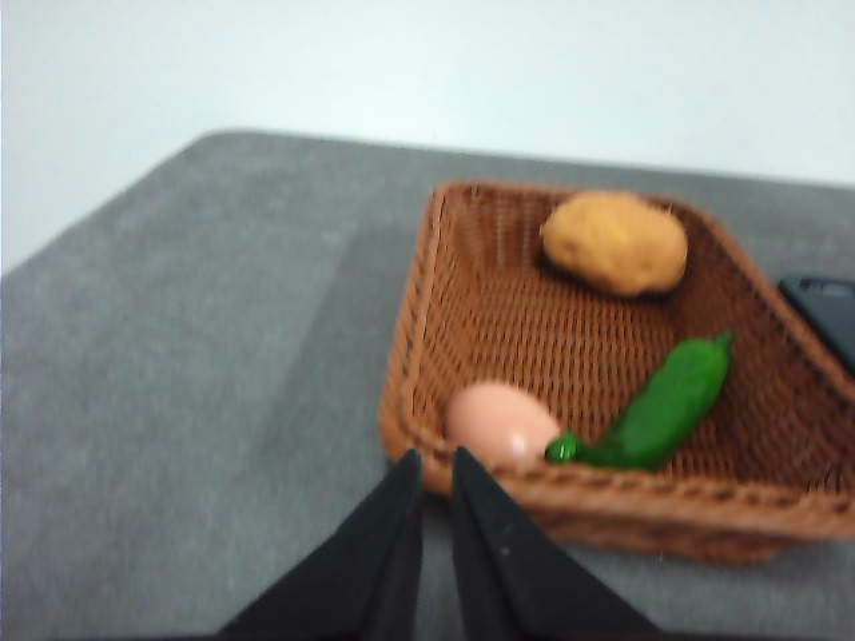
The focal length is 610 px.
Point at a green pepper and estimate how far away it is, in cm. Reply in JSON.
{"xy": [661, 407], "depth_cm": 27.3}
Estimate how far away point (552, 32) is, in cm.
64.5
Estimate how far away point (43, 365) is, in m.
0.323
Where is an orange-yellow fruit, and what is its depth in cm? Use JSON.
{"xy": [616, 242], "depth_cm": 37.7}
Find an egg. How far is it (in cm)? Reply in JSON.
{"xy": [498, 425], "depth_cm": 24.4}
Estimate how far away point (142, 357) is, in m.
0.335
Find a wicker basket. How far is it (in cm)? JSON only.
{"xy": [496, 313], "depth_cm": 38.9}
